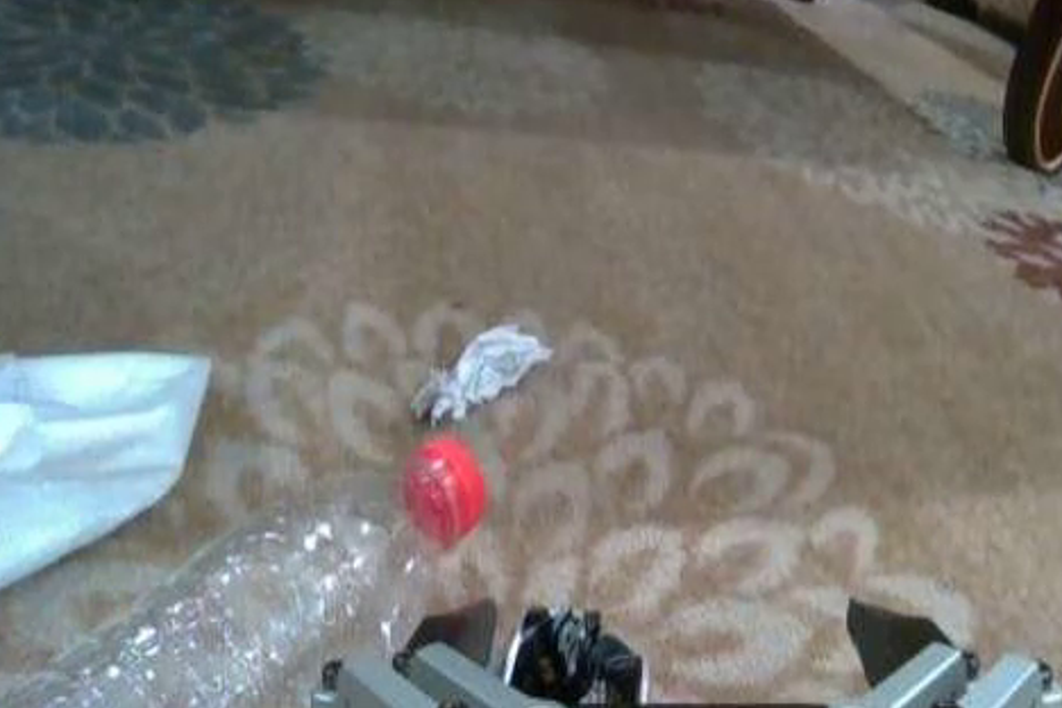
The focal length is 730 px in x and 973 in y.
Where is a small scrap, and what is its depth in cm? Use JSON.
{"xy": [479, 371], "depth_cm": 38.2}
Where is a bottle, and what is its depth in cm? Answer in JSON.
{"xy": [153, 697], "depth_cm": 21.3}
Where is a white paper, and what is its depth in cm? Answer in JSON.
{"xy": [39, 450], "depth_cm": 25.6}
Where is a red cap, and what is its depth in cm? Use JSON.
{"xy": [443, 484], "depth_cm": 27.9}
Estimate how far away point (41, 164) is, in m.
0.465
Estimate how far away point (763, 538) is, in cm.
35.3
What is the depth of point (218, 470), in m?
0.318
